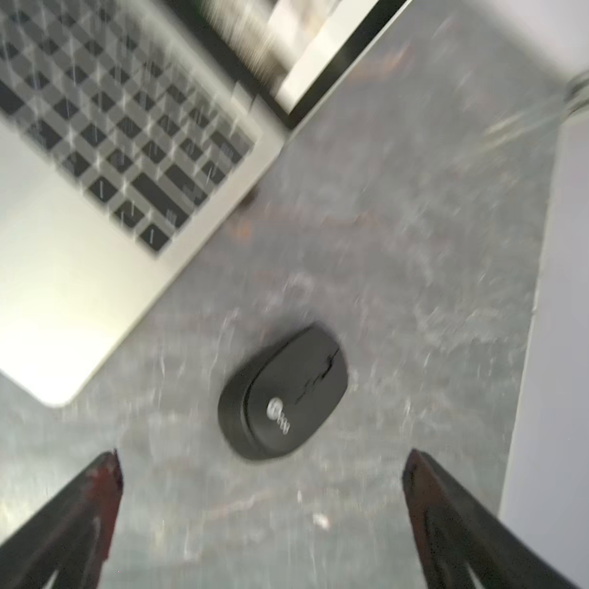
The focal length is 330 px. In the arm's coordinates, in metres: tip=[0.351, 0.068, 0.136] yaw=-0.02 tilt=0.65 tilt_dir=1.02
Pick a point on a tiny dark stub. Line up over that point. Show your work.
Tiny dark stub: pixel (248, 198)
Where the gripper would land: (191, 386)
Error right in the image ≈ 0.036 m
Error up in the image ≈ 0.121 m
Image right, in the arm's axes = (cos(yaw), sin(yaw)) = (cos(-0.02), sin(-0.02)) = (1.000, -0.020)
Image up, in the arm's axes = (-sin(yaw), cos(yaw)) = (0.020, 1.000)
Move = error right × image right + error up × image up = 0.036 × (1.000, -0.020) + 0.121 × (0.020, 1.000) = (0.038, 0.120) m
Target = tip + move = (0.351, 0.068) + (0.038, 0.120) = (0.389, 0.188) m
Length of the move = √(0.038² + 0.120²) = 0.126 m
Already lined up (within 0.02 m)? 0.126 ≥ 0.02, so no
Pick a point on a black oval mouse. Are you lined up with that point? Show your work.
Black oval mouse: pixel (283, 392)
Where the gripper would land: (191, 386)
Error right in the image ≈ 0.053 m
Error up in the image ≈ -0.002 m
Image right, in the arm's axes = (cos(yaw), sin(yaw)) = (cos(-0.02), sin(-0.02)) = (1.000, -0.020)
Image up, in the arm's axes = (-sin(yaw), cos(yaw)) = (0.020, 1.000)
Move = error right × image right + error up × image up = 0.053 × (1.000, -0.020) + (-0.002) × (0.020, 1.000) = (0.053, -0.003) m
Target = tip + move = (0.351, 0.068) + (0.053, -0.003) = (0.404, 0.065) m
Length of the move = √(0.053² + (-0.003)²) = 0.053 m
Lined up (within 0.02 m)? 0.053 ≥ 0.02, so no
